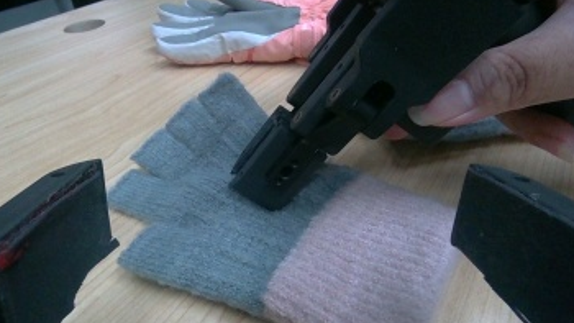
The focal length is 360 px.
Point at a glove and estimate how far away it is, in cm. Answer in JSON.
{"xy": [333, 264], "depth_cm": 12.4}
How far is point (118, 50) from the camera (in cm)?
36.0
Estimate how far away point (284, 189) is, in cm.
14.8
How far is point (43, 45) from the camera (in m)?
0.392
